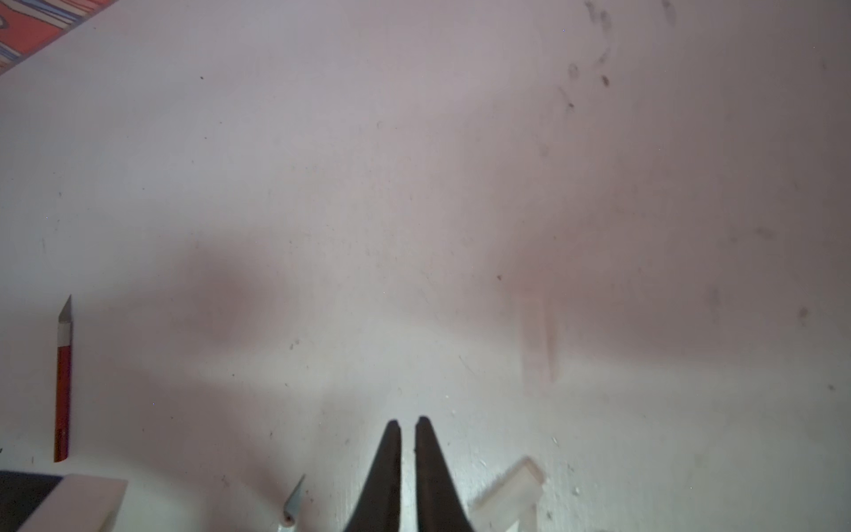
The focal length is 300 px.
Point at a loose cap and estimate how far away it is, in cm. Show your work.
Location: (512, 490)
Endpoints: (480, 494), (542, 494)
Size in the image = 542 − 480 = 62 px
Physical size ≈ 2.9 cm
Depth = focal length × physical size / size in the image = 300 × 2.9 / 62 = 14.0 cm
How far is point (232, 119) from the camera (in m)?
0.223
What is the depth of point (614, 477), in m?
0.128
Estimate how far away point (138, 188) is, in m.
0.257
